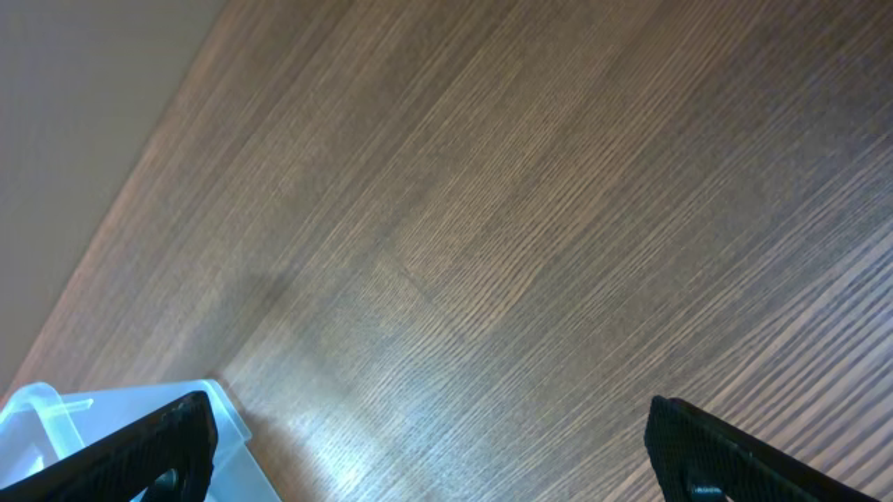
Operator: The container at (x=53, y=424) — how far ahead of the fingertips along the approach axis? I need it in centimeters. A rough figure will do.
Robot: Approximately 13 centimeters
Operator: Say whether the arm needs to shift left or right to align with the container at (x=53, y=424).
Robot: Left
